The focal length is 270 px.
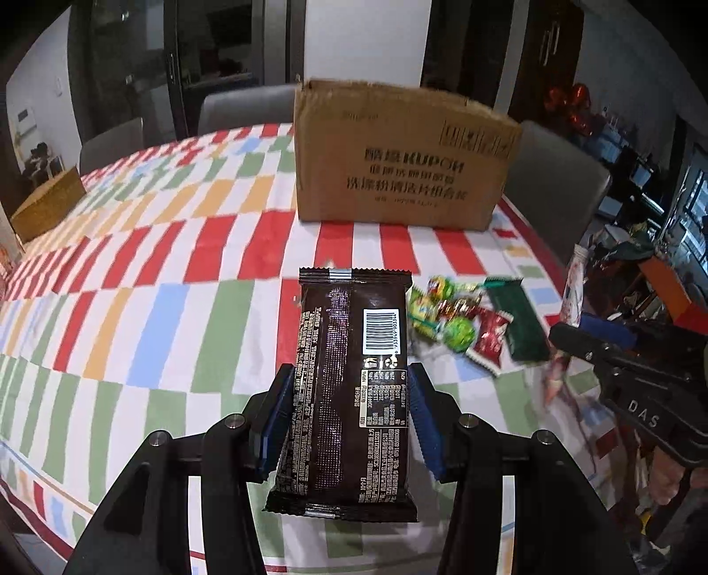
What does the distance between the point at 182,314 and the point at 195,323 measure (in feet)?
0.065

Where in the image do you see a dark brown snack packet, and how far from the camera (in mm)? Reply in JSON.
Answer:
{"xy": [350, 389], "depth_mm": 105}

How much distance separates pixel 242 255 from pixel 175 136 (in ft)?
5.480

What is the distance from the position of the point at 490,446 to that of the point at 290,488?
7.2cm

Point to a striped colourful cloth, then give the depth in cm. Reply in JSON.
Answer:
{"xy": [177, 288], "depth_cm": 23.0}

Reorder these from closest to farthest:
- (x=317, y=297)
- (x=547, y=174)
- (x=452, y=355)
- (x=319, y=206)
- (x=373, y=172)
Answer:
(x=317, y=297)
(x=452, y=355)
(x=373, y=172)
(x=319, y=206)
(x=547, y=174)

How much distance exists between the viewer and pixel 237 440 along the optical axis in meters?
0.066

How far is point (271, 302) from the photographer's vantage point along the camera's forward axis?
22.7 centimetres

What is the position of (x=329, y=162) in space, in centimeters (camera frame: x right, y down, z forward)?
(-2.0, -13.3, 23.6)

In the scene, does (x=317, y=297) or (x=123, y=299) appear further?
(x=123, y=299)

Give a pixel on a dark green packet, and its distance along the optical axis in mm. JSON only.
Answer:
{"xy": [518, 319], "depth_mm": 220}

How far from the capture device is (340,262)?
26.1 cm

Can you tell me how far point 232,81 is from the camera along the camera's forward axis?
2.176 metres

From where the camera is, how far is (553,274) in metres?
0.280

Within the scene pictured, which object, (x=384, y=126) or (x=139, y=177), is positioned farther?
(x=139, y=177)

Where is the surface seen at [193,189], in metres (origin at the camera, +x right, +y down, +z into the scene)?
(-0.250, -0.176, 0.354)

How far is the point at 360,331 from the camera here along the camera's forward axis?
0.395 ft

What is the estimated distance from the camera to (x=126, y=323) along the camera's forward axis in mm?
199

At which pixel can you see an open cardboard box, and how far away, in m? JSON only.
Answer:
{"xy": [398, 155], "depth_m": 0.231}

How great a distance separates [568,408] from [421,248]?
224 millimetres

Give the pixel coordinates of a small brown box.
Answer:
(49, 208)

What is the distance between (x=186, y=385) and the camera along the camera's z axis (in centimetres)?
17.2

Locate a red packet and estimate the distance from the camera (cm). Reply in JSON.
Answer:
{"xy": [489, 341], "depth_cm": 19.3}
